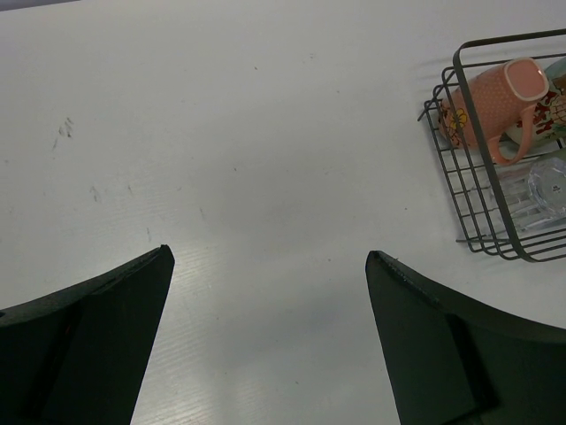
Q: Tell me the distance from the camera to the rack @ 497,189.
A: 35.4 centimeters.
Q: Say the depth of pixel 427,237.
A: 44.6 centimeters.
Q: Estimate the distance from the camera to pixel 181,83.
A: 44.0 centimeters.
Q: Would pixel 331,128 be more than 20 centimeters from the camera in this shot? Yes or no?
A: Yes.
